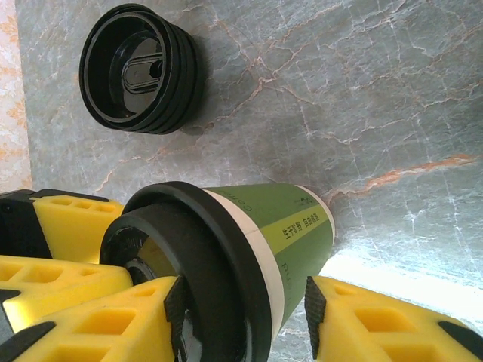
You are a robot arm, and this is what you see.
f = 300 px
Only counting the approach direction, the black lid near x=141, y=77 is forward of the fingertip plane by 0.167 meters.
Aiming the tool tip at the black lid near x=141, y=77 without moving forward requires 0.079 meters left and 0.044 meters up.
